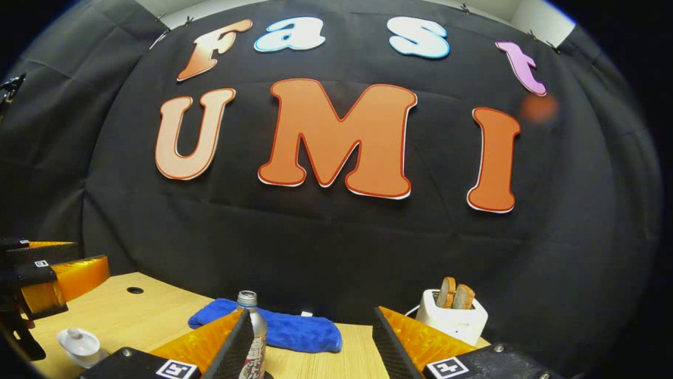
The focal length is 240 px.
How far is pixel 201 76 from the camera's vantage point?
1.869ft

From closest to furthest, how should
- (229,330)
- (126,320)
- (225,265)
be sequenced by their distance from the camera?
(229,330) → (126,320) → (225,265)

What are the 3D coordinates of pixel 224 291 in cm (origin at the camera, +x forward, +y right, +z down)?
(50.3, -28.3, 29.5)

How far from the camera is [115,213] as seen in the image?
49.4cm

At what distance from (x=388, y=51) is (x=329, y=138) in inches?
14.84

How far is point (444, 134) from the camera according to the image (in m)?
0.514

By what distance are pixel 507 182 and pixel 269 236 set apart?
598 millimetres

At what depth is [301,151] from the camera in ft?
1.712

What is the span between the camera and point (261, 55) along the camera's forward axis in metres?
0.581

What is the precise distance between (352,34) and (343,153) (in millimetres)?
468

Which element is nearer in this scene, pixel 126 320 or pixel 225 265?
pixel 126 320

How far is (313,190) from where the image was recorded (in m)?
0.513

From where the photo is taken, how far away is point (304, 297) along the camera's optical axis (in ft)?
1.642

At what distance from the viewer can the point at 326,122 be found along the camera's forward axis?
20.82 inches

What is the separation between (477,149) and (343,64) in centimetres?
42.8

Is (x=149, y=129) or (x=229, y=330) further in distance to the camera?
(x=149, y=129)

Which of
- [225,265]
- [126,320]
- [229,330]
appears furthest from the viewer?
[225,265]

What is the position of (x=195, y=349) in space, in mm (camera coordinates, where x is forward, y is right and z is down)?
(68, -62, 81)

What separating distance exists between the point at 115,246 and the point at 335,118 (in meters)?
0.785

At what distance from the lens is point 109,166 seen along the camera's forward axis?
0.505m

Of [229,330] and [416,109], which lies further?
[416,109]

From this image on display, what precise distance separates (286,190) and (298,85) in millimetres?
309

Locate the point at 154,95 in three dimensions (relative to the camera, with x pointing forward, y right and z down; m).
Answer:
(0.560, -0.591, -0.387)
